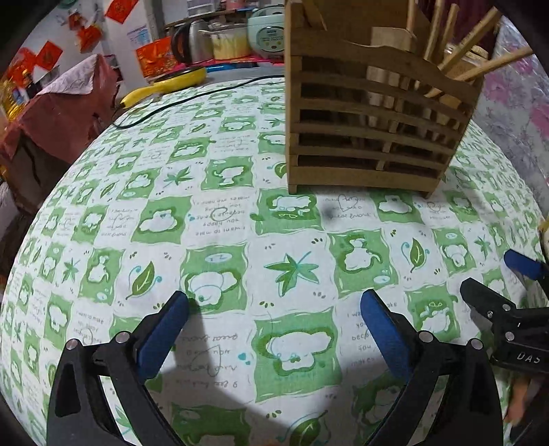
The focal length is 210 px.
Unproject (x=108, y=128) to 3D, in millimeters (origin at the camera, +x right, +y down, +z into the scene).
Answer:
(-341, -216, 287)

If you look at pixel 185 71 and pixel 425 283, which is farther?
pixel 185 71

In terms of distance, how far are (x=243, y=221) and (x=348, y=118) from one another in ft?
0.32

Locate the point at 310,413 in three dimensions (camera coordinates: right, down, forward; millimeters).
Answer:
(17, 88, 75)

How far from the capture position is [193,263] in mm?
123

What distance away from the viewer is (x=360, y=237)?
136 millimetres

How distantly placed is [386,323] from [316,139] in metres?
0.12

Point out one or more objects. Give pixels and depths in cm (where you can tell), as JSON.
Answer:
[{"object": "pale green rice cooker", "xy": [268, 34]}, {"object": "steel kettle", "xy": [192, 41]}, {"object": "yellow pan", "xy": [164, 85], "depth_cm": 37.2}, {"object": "green-and-white cloth", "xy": [240, 213], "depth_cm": 14.7}, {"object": "wooden rack", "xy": [371, 113], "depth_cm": 10.5}, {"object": "black cord", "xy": [195, 96]}]

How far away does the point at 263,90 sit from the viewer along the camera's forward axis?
0.31m

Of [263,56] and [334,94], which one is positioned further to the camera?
[263,56]

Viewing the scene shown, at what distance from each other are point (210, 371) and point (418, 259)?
5.85 inches

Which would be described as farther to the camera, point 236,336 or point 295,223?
point 295,223

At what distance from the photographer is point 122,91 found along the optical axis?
4.993ft

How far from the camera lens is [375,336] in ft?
0.29

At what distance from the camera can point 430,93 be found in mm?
86

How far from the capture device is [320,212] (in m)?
0.15

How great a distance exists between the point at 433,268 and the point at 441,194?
0.320 ft

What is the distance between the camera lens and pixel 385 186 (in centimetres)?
15.3
